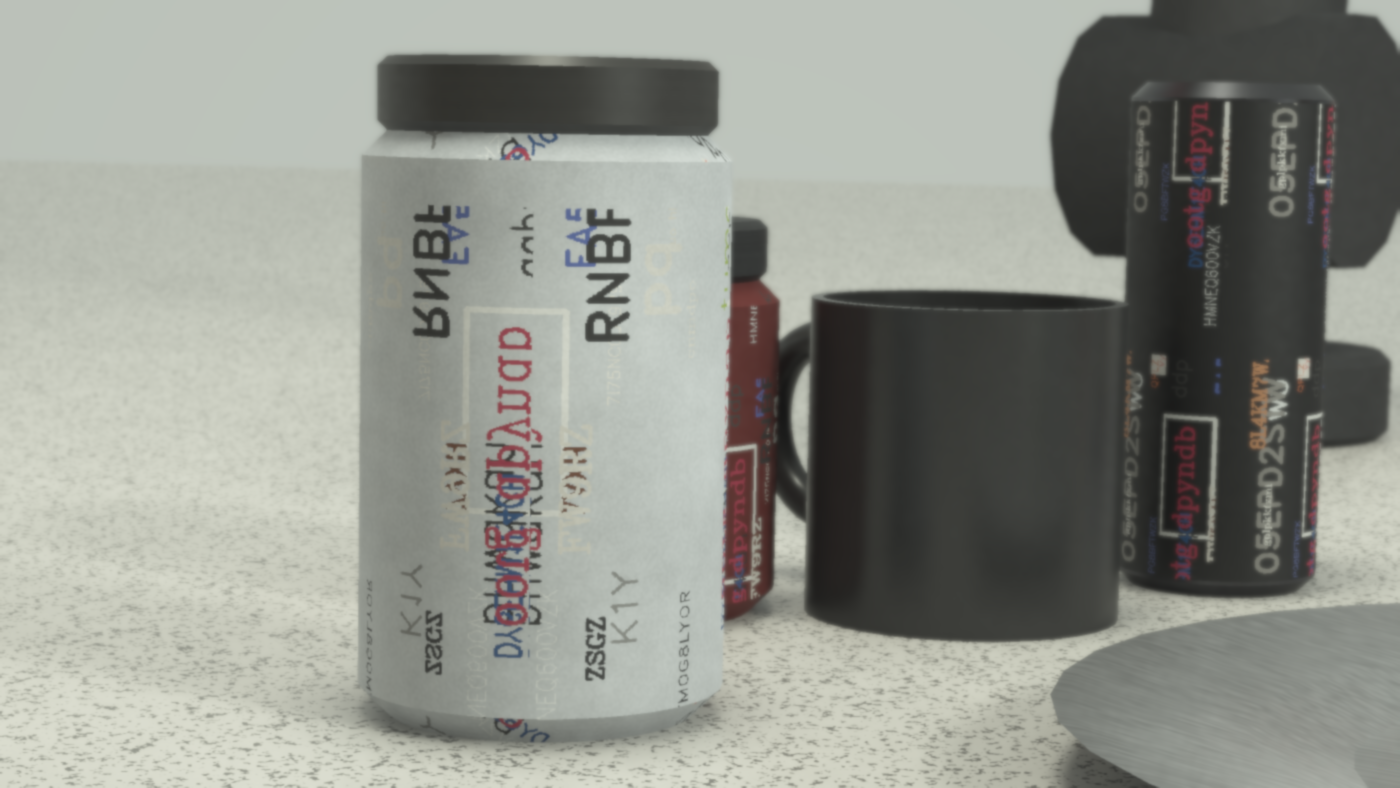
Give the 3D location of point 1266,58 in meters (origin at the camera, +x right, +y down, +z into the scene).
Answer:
(0.216, -0.128, 1.040)

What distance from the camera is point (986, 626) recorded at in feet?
2.12

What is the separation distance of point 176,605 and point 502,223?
200mm

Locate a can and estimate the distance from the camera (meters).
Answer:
(1225,336), 0.703 meters

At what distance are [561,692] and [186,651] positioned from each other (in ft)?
0.42

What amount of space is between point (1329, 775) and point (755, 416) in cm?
20.5

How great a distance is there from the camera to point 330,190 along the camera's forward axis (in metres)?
4.15

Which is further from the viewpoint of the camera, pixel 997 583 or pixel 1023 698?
pixel 997 583

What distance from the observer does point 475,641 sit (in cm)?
52.9

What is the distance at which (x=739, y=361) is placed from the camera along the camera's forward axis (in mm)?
653

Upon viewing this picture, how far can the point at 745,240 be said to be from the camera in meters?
0.66

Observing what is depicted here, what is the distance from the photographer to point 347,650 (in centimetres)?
62.3

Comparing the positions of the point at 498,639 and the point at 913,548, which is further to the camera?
the point at 913,548

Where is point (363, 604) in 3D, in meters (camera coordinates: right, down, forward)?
(-0.068, 0.043, 0.551)

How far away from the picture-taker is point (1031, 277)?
2177 mm

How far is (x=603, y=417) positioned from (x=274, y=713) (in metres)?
0.10

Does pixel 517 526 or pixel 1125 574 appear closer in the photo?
pixel 517 526

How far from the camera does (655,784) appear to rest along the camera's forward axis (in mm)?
504
